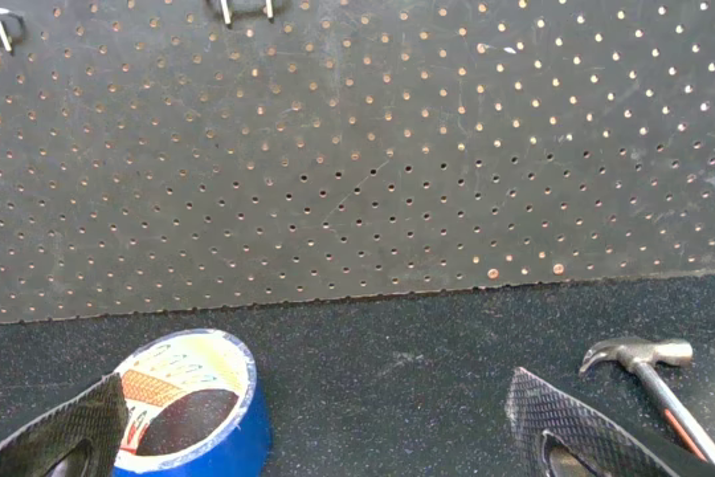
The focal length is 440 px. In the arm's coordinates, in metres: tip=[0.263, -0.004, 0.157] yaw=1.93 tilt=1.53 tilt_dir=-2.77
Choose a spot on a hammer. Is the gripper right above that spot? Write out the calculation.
Hammer: at (632, 350)
Where the gripper would land: below the image
Gap right in the image ~ 0.178 m
Gap up in the image ~ 0.127 m
Image right, in the arm's axes = (cos(yaw), sin(yaw)) = (cos(1.93), sin(1.93)) = (-0.352, 0.936)
Image up, in the arm's axes = (-sin(yaw), cos(yaw)) = (-0.936, -0.352)
Move = gap right * image right + gap up * image up = 0.178 * (-0.352, 0.936) + 0.127 * (-0.936, -0.352) = (-0.182, 0.122) m
Target = tip + move = (0.263, -0.004) + (-0.182, 0.122) = (0.081, 0.118) m
Length of the move = sqrt((-0.182)**2 + 0.122**2) = 0.219 m
Lined up (within 0.02 m)? 0.219 >= 0.02, so no
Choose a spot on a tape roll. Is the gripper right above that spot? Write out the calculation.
Tape roll: at (176, 390)
Where the gripper would land: below the image
Gap right in the image ~ -0.108 m
Gap up in the image ~ 0.120 m
Image right, in the arm's axes = (cos(yaw), sin(yaw)) = (cos(1.93), sin(1.93)) = (-0.352, 0.936)
Image up, in the arm's axes = (-sin(yaw), cos(yaw)) = (-0.936, -0.352)
Move = gap right * image right + gap up * image up = -0.108 * (-0.352, 0.936) + 0.120 * (-0.936, -0.352) = (-0.074, -0.143) m
Target = tip + move = (0.263, -0.004) + (-0.074, -0.143) = (0.189, -0.147) m
Length of the move = sqrt((-0.074)**2 + (-0.143)**2) = 0.161 m
Lined up (within 0.02 m)? 0.161 >= 0.02, so no
